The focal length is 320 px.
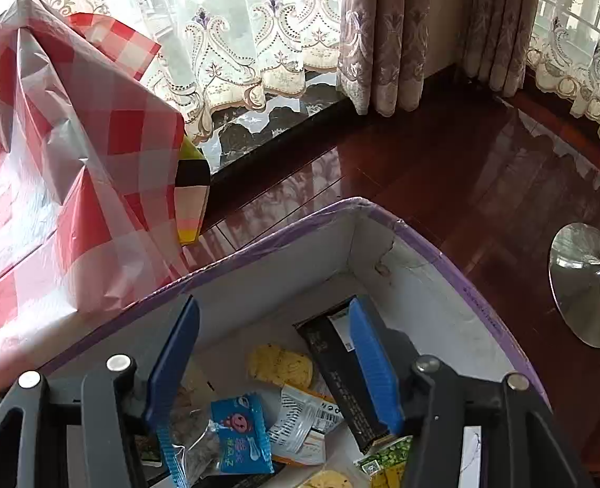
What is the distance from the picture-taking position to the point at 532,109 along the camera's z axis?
1.167 metres

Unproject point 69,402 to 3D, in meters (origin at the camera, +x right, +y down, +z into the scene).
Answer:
(-0.057, 0.043, 0.060)

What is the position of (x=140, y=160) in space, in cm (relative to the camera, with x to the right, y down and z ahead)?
(-21.1, -10.8, 38.0)

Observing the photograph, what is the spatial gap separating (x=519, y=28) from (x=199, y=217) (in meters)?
1.325

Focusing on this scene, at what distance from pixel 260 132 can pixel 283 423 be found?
3.102ft

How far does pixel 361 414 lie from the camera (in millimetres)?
238

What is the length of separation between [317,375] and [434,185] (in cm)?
94.4

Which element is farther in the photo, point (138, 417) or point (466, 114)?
point (466, 114)

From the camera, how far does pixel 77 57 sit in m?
0.238

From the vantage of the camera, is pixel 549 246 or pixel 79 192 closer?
pixel 79 192

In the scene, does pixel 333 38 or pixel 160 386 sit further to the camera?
pixel 333 38

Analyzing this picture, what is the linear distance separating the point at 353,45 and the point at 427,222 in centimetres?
59.2

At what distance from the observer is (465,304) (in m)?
0.196

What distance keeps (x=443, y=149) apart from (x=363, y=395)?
43.59 inches

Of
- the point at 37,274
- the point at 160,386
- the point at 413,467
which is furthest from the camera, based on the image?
the point at 37,274

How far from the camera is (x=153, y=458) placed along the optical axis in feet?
0.733

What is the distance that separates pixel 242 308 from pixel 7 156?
1.048 feet

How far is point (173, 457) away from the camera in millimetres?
202

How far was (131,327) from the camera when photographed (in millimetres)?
204

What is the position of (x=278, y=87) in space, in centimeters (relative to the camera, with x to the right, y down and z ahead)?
(-6.2, -50.3, 95.9)

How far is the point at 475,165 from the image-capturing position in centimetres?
108.7

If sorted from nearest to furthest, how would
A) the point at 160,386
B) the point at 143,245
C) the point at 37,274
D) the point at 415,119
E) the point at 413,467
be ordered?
the point at 413,467
the point at 160,386
the point at 37,274
the point at 143,245
the point at 415,119

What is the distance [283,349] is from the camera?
27.9 cm
